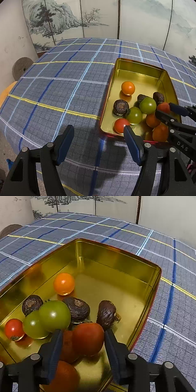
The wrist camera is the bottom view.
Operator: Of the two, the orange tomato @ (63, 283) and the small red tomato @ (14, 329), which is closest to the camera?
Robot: small red tomato
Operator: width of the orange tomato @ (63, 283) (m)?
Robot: 0.033
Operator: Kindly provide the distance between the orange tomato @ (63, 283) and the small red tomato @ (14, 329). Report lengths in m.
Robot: 0.097
